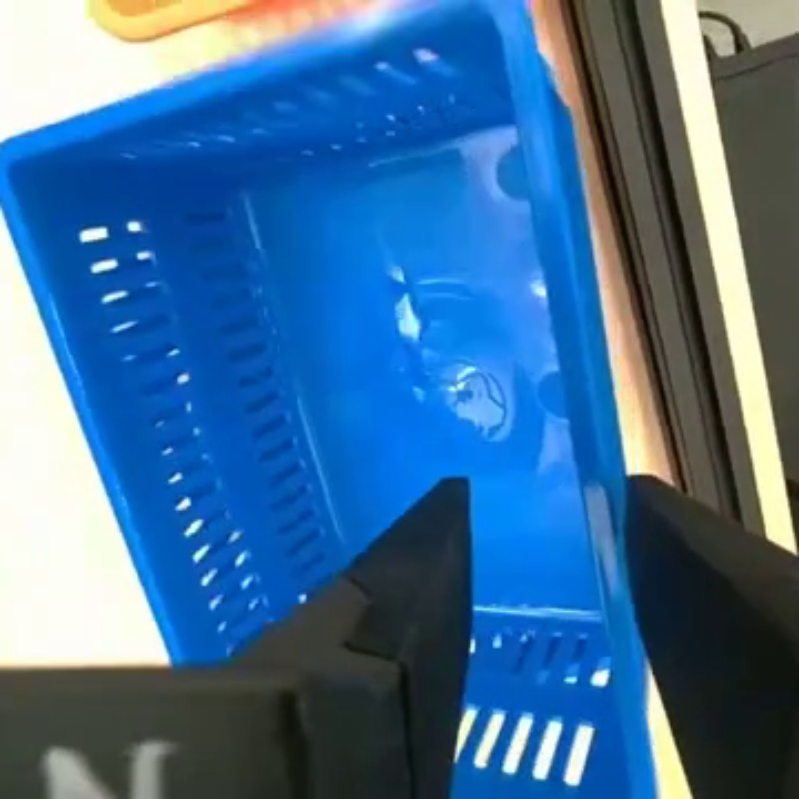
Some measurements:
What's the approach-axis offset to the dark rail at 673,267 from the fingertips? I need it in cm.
10.7 cm
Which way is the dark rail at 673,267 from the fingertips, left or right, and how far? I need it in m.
Right: 0.045 m
